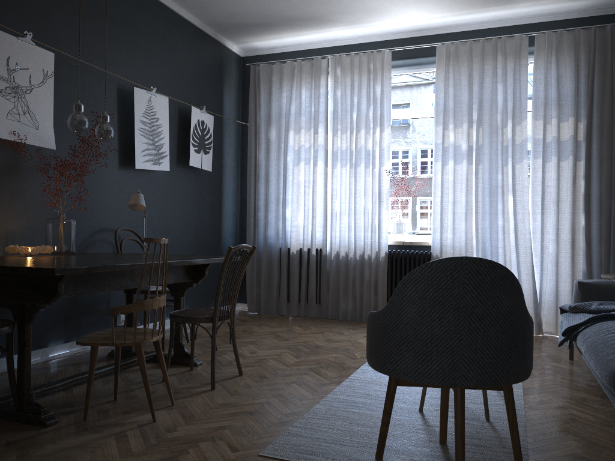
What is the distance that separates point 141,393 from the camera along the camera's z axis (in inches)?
114

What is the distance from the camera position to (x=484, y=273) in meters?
1.79

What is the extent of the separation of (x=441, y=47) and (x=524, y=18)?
80 cm

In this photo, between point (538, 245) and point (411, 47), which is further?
point (411, 47)

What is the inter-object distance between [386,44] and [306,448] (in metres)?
4.56

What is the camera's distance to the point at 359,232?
18.0 ft

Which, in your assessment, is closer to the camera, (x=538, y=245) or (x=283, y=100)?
(x=538, y=245)

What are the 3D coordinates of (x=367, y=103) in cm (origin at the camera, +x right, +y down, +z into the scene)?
(62, -138, 543)

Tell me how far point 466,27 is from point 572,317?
3.20m

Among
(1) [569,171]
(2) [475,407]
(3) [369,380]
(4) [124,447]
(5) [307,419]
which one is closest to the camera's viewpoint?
(4) [124,447]

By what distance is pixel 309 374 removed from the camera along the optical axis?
11.0ft

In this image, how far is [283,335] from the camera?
467 centimetres

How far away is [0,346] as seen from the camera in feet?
8.02

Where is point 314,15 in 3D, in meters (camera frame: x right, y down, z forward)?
(0.07, -2.15, 5.12)

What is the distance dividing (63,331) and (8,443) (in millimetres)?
1702

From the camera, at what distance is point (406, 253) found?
5398 mm

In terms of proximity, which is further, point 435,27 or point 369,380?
point 435,27

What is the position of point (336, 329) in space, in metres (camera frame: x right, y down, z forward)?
(0.27, 0.85, 5.02)

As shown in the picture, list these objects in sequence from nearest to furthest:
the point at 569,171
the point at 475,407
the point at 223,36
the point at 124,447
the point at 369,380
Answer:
the point at 124,447 → the point at 475,407 → the point at 369,380 → the point at 569,171 → the point at 223,36

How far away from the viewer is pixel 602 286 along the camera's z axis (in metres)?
3.69

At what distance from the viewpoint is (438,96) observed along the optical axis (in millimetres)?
5230

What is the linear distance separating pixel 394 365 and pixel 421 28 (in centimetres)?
440

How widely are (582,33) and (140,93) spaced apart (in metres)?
3.92
